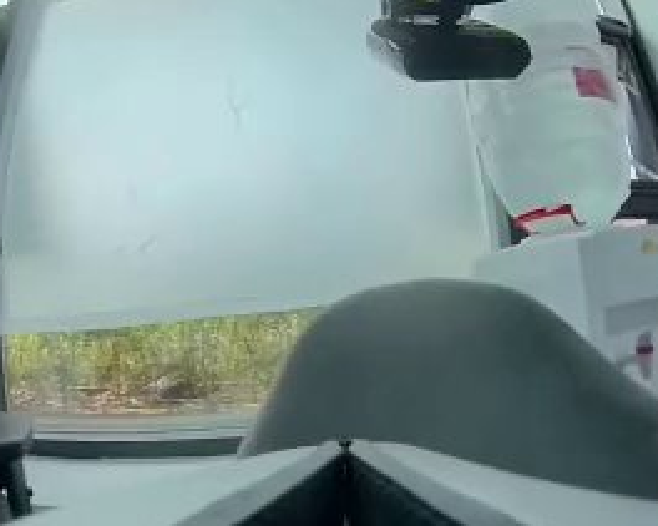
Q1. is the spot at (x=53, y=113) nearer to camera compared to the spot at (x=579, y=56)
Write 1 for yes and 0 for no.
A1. 0

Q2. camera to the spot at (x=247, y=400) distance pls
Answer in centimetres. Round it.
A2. 107 centimeters

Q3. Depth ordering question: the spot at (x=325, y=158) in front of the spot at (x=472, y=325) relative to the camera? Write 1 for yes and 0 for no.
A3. 0

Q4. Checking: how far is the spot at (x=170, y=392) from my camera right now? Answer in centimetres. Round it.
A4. 105 centimeters

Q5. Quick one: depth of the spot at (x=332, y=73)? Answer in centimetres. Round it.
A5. 116 centimeters

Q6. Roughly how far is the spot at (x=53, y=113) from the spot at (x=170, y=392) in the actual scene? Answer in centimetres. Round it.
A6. 99 centimeters

